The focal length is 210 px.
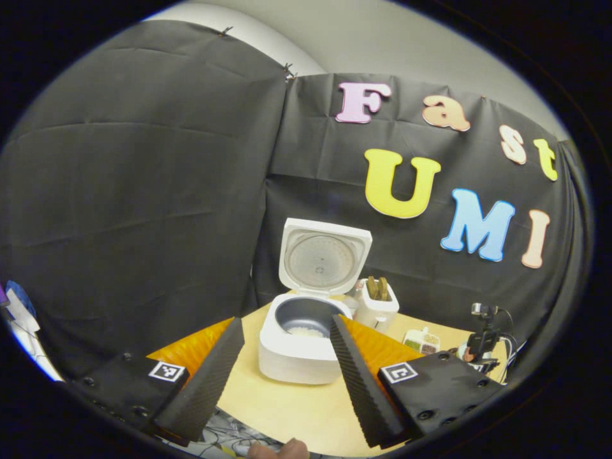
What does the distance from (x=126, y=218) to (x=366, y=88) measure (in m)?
1.42

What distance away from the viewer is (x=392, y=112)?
0.86 m

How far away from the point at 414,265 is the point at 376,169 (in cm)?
56.3

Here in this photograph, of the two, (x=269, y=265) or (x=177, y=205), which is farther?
(x=269, y=265)

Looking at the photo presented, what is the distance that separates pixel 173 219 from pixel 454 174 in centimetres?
130.3

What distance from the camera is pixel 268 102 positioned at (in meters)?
1.02

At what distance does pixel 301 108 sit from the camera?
109.4 cm

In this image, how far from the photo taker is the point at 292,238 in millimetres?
586

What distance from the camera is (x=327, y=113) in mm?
1027

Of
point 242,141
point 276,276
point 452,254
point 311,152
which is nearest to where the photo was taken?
point 452,254

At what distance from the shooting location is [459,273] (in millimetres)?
776

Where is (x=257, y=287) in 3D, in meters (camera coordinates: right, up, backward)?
(-0.312, -0.438, -1.263)

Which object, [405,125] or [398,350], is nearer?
[398,350]

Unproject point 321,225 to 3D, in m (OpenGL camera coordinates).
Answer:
(0.045, 0.013, -0.575)

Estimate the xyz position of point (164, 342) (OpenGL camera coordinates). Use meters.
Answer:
(-0.688, -0.642, -0.679)

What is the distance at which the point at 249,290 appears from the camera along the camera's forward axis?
47.70 inches

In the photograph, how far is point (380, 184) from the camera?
931mm

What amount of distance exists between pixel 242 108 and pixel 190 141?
15.50 inches

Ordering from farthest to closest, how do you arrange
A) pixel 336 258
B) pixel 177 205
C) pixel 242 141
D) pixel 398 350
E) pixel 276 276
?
pixel 276 276 > pixel 242 141 > pixel 177 205 > pixel 336 258 > pixel 398 350

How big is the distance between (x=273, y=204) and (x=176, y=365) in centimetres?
116.3

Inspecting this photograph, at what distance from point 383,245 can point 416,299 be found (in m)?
0.38

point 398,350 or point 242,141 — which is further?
point 242,141

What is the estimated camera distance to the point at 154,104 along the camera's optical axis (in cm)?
47.1
